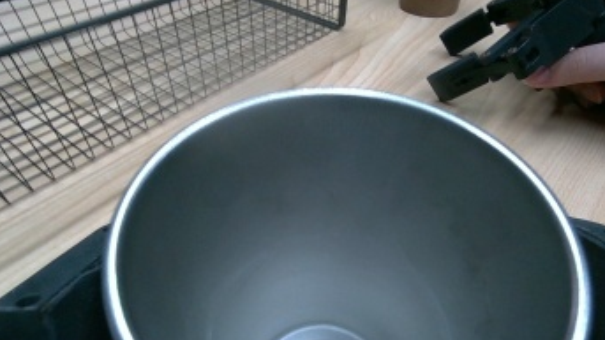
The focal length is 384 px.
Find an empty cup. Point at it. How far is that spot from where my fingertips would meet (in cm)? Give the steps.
Where the fingertips would meet: pixel (345, 230), depth ≈ 11.4 cm
Empty cup: pixel (336, 257), depth ≈ 12.6 cm
Forward = object depth − fingertip depth = 12.6 − 11.4 = 1.2 cm
Right of the fingertips ≈ -0.2 cm
Down from the fingertips ≈ 1.0 cm
Total distance = √(forward² + right² + down²) = √(1.2² + (-0.2)² + 1.0²) = 1.6 cm
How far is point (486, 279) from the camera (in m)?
0.08
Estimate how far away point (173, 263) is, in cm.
8.0
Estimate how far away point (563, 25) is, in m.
0.24
